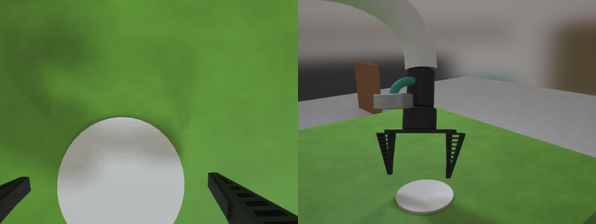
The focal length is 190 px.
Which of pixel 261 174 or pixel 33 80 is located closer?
pixel 261 174

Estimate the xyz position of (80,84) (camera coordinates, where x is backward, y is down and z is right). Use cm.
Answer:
(-16.9, -2.5, -6.0)

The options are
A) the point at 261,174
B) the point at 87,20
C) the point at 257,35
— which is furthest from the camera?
the point at 87,20

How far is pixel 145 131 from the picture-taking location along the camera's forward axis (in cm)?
15.0

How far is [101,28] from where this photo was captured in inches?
7.07

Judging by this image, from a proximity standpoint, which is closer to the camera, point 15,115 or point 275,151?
point 275,151

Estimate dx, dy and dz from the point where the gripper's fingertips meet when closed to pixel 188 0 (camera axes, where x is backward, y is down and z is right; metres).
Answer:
(-0.065, -0.143, 0.054)

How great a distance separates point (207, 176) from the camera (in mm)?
143

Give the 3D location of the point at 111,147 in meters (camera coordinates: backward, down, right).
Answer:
(-0.150, 0.028, -0.030)

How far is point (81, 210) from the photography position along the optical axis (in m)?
0.14

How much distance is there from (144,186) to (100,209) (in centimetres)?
3.6

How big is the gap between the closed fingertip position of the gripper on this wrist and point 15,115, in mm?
123

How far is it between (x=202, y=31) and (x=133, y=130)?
0.10m

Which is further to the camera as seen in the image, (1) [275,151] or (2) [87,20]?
(2) [87,20]

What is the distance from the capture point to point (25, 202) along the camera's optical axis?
152mm

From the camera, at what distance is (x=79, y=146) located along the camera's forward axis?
15.3 cm

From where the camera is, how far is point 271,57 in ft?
0.52

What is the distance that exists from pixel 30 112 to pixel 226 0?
20.1 cm

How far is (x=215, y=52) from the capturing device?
0.535 feet

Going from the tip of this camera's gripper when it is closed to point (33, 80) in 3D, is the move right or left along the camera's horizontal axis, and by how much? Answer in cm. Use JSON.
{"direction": "left", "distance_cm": 8.9}

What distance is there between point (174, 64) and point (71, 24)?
0.11 meters

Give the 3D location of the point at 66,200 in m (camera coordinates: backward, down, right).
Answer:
(-0.145, 0.067, -0.063)

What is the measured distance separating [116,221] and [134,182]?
0.097ft

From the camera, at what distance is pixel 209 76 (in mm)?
159

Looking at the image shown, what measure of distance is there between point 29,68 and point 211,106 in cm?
16.7

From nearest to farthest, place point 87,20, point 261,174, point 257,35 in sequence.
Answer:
1. point 261,174
2. point 257,35
3. point 87,20
